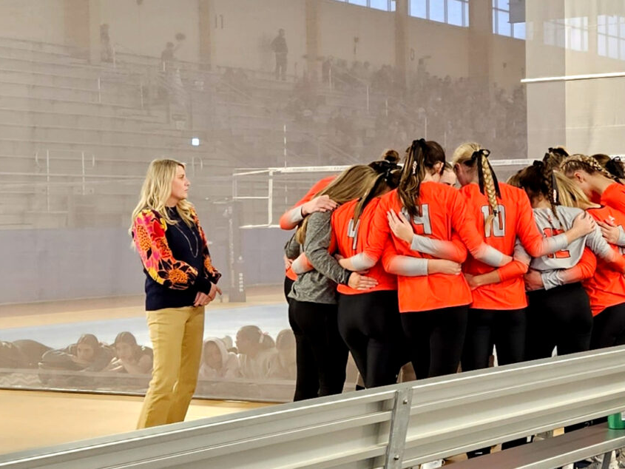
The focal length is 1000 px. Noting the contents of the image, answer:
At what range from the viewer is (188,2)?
780 cm

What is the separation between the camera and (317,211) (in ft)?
14.3

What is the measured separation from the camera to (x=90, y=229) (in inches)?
322

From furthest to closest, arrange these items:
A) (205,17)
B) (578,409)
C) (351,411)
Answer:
(205,17) → (578,409) → (351,411)

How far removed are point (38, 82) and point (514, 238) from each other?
520 centimetres

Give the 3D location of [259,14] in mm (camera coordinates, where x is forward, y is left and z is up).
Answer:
(7657, 408, 1687)

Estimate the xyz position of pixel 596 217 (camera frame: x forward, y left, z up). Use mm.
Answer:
(4771, -1354, 79)

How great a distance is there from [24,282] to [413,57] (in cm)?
374

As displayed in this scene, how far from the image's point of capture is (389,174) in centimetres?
434

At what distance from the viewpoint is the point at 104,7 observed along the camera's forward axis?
26.5ft

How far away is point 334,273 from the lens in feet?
13.9

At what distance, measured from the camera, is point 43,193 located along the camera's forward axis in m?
8.30

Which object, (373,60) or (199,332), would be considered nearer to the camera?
(199,332)

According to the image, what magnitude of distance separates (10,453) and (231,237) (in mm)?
5916

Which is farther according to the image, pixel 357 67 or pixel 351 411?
pixel 357 67

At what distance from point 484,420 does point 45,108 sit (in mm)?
6148

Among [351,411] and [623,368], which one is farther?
[623,368]

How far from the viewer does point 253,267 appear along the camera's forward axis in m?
7.48

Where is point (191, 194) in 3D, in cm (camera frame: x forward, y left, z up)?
(756, 92, 31)

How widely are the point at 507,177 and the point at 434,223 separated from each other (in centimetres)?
364

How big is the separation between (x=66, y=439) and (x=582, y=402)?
3.60 metres

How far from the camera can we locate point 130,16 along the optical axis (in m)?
8.01

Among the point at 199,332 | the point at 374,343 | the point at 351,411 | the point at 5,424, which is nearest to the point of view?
the point at 351,411
